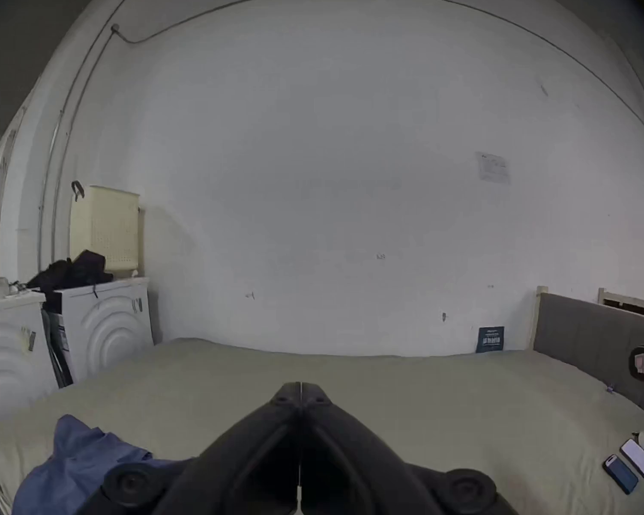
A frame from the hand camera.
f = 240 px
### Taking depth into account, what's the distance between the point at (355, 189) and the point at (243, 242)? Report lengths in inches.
24.1

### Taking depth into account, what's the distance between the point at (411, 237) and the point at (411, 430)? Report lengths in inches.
33.0

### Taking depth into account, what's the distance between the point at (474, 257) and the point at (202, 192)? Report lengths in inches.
57.6

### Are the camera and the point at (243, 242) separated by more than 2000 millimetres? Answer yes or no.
No

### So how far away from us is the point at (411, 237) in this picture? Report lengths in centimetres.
111.7

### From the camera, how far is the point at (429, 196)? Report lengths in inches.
43.8

